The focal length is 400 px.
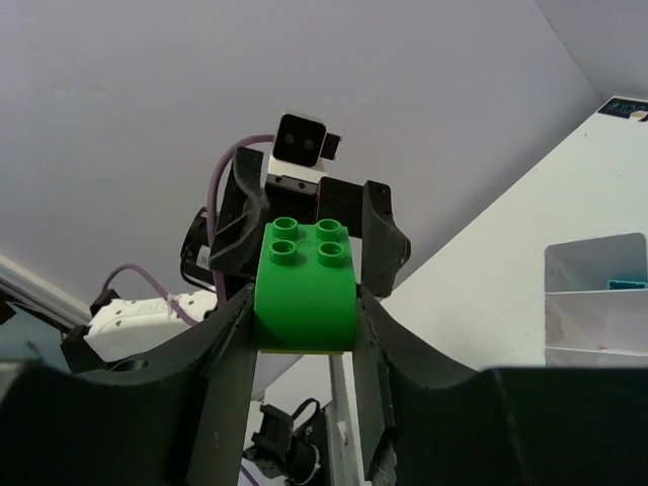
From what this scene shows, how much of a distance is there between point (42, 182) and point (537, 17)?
0.933 meters

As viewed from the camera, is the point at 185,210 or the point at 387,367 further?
the point at 185,210

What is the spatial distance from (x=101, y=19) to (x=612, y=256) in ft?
2.543

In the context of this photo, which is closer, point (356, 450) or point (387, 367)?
point (387, 367)

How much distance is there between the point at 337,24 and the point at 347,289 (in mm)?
654

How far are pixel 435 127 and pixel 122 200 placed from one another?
0.613 m

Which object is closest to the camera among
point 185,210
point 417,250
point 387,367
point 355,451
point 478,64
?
point 387,367

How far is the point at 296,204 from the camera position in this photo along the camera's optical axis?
13.50 inches

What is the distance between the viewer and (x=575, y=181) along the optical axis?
0.636 meters

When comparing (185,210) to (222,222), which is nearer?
(222,222)

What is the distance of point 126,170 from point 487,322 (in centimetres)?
68.1

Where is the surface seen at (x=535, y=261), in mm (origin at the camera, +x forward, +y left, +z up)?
(597, -319, -19)

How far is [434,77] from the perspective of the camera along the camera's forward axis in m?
0.700

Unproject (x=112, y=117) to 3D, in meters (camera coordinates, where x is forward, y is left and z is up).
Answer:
(0.692, 0.372, 0.231)

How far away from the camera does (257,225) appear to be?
0.223 metres

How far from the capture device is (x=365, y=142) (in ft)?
2.439

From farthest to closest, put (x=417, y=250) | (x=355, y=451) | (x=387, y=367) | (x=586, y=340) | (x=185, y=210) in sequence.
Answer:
(x=417, y=250) > (x=185, y=210) > (x=355, y=451) > (x=586, y=340) > (x=387, y=367)

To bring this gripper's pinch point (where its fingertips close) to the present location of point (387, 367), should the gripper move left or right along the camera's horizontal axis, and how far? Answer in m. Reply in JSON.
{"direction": "right", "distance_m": 0.019}

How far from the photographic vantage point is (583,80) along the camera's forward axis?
718mm

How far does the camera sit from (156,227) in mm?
787

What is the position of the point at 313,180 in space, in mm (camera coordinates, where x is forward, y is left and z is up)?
(349, 10, 60)

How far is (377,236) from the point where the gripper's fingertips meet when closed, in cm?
14.5

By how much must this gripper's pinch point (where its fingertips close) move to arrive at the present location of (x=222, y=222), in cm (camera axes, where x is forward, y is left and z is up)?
(13.9, 6.8, 3.6)

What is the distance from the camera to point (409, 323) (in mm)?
738

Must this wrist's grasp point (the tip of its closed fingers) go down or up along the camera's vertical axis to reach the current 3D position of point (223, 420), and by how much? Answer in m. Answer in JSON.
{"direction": "down", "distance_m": 0.021}

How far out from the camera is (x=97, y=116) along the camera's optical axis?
27.14 inches

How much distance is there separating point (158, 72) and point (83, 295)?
1.633 feet
